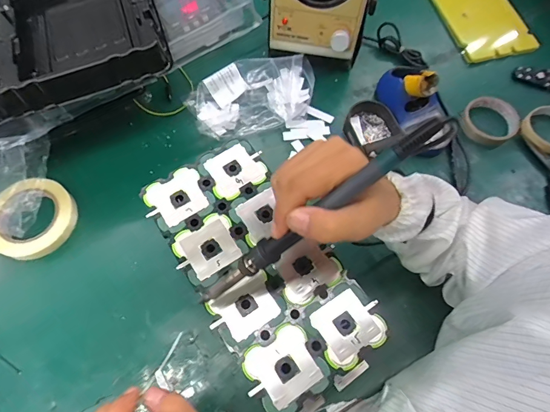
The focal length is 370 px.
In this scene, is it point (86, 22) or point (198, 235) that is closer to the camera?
point (198, 235)

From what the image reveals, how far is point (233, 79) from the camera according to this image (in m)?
0.61

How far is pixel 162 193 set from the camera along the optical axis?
0.41 metres

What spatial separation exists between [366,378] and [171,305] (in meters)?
0.27

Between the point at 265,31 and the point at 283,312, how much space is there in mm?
469

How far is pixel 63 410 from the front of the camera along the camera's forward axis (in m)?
0.44

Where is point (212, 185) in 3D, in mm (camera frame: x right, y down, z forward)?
(-70, -23, 414)

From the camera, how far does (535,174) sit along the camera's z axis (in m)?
0.59

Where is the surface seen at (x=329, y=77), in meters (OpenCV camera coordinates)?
(0.094, -0.220, 0.637)

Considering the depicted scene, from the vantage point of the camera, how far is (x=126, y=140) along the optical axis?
59.6 cm

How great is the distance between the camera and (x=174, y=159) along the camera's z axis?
585mm

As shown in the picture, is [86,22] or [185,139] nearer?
[86,22]

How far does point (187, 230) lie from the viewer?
39.2cm

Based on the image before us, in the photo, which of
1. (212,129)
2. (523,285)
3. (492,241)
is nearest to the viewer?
(523,285)

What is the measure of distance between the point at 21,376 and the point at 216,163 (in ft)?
1.18

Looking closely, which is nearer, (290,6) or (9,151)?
(9,151)

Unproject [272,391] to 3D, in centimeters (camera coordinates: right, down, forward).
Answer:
(-0.2, 16.5, 32.9)

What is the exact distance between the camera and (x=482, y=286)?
377 millimetres

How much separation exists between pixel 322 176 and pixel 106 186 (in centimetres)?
42.0

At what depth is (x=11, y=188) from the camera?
1.727 ft

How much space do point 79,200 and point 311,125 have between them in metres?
0.38

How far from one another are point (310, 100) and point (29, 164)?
435 millimetres

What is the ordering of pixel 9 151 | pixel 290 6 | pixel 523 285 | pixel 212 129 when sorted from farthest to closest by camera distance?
pixel 212 129 > pixel 290 6 > pixel 9 151 > pixel 523 285
